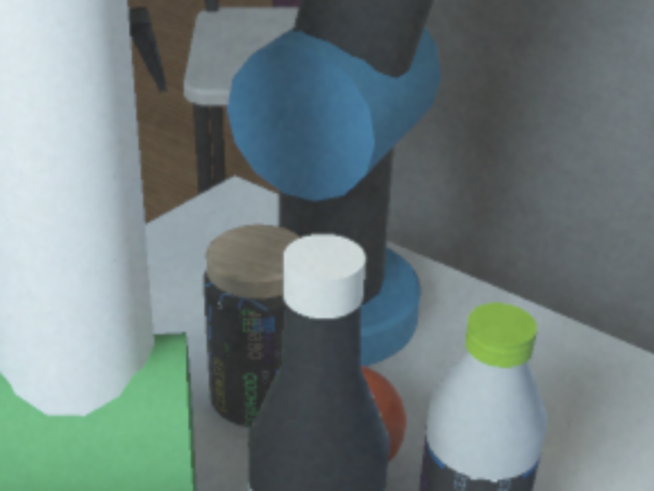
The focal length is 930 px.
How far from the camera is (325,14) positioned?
0.527m

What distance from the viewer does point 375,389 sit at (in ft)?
1.737

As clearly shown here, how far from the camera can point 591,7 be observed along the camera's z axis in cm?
82.9

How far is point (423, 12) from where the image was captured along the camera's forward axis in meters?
0.535

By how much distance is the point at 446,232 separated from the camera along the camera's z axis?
1041 mm

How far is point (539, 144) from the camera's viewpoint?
920 mm

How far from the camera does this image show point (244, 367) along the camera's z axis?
1.821 ft
